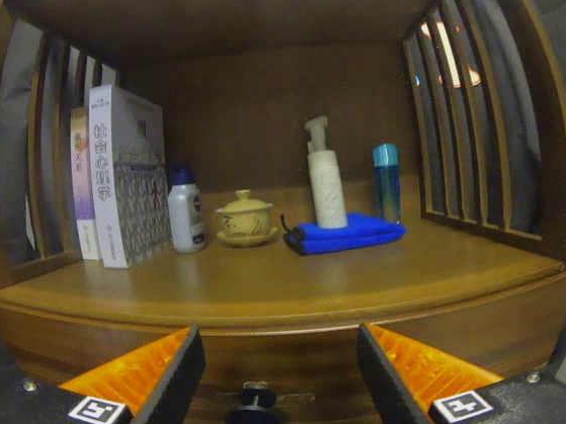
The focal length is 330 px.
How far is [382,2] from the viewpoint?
35.6cm

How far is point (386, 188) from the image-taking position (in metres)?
0.459

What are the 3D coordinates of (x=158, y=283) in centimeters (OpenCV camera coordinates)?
(-12.2, 8.3, 30.5)

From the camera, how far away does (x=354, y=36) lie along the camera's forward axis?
18.94 inches

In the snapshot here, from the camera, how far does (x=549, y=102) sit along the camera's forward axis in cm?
19.3

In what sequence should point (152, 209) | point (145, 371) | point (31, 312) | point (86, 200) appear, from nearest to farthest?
point (145, 371) → point (31, 312) → point (86, 200) → point (152, 209)

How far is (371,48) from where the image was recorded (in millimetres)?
517

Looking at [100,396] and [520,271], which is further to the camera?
[520,271]

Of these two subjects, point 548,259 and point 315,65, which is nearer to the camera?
point 548,259

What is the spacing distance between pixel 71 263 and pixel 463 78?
0.569 m

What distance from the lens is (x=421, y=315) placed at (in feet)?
0.683

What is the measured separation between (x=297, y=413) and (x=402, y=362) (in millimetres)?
157

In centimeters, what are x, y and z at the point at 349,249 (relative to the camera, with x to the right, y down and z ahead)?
(7.9, 5.2, 38.8)

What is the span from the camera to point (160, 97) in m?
0.537

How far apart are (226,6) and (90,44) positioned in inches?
8.77

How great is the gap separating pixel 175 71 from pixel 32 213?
1.252ft

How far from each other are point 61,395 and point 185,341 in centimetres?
7.2

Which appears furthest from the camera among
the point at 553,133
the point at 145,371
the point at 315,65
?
the point at 315,65

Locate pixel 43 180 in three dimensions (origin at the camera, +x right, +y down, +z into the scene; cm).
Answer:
(-29.7, -3.9, 33.2)

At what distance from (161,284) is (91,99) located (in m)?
0.263

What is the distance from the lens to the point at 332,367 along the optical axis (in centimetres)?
20.7

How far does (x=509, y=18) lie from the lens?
20.1cm
